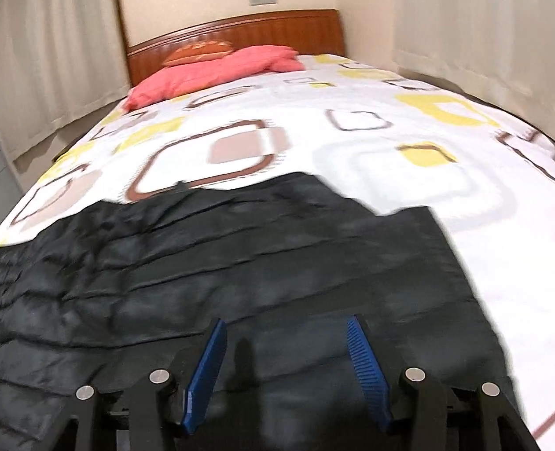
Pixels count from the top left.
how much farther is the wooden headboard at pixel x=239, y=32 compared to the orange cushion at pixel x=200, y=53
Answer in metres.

0.232 meters

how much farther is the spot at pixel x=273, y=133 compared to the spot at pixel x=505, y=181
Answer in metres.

0.174 meters

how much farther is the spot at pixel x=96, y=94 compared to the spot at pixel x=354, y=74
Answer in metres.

0.414 meters

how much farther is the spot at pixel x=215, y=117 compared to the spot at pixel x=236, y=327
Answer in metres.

0.450 meters

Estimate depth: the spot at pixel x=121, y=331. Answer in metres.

0.132 meters

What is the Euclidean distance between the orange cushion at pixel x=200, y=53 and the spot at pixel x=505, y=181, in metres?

1.312 meters

